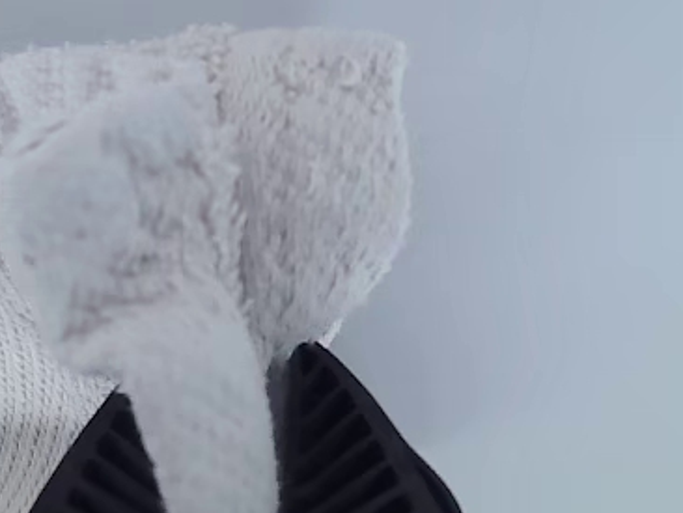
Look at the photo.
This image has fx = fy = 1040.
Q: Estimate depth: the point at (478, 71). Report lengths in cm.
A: 14 centimetres
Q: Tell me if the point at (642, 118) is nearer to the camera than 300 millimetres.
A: yes
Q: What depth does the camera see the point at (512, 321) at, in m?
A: 0.14 metres
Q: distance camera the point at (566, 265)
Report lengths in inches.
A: 5 inches
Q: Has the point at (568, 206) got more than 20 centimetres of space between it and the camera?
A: no
